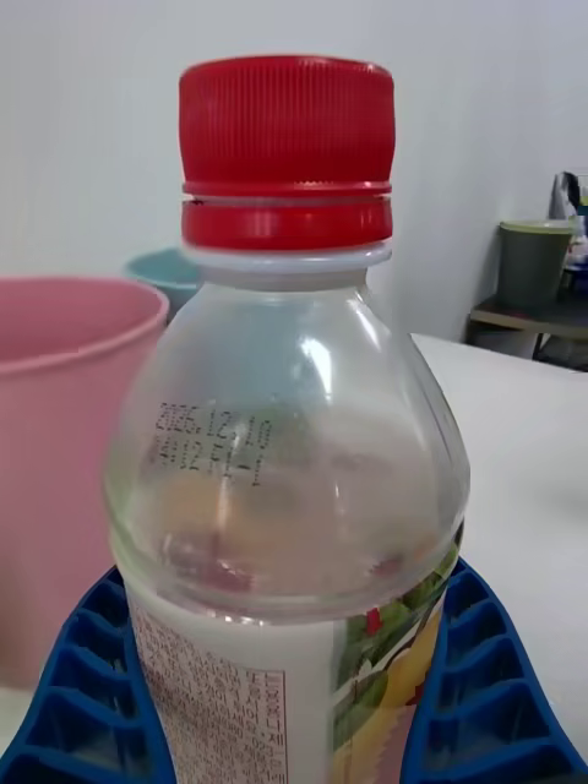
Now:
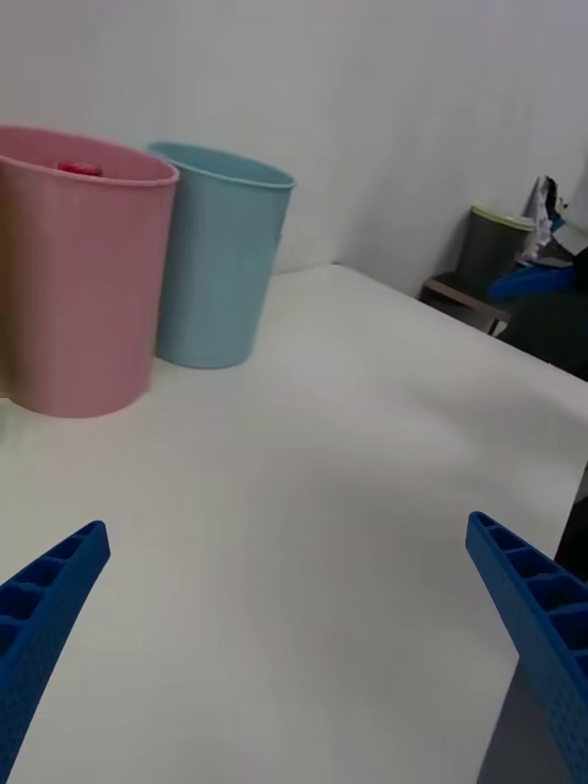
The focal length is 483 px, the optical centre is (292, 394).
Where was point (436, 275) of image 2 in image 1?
[479, 303]
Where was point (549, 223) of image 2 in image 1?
[580, 218]
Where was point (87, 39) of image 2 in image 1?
[24, 149]
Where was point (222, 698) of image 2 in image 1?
out of view
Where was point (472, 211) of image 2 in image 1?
[501, 227]
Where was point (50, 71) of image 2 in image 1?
out of view
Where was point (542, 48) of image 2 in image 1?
[539, 42]
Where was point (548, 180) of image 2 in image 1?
[566, 175]
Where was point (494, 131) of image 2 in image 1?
[508, 139]
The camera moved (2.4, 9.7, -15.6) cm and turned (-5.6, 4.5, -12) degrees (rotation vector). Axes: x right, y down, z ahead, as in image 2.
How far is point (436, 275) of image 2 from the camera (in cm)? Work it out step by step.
Match in image 1: (479, 303)
Lens distortion: small
Corrected for the turn = (479, 303) rotated by (5.6, -4.5, 12) degrees = (459, 294)
Disparity in x = 459 - 436 = 23 px
Pixels from centre = 459 - 292 = 167 px
Depth = (focal length * move right - pixels from centre * move ahead) / disparity = (483 * 2.4 - 167 * (-15.6)) / 23 = (1159.2 - (-2605.2)) / 23 = 3764.4 / 23 = 163.7 cm
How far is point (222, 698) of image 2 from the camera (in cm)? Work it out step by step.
Match in image 1: out of view, so can't triangulate
Depth: about 28.0 cm
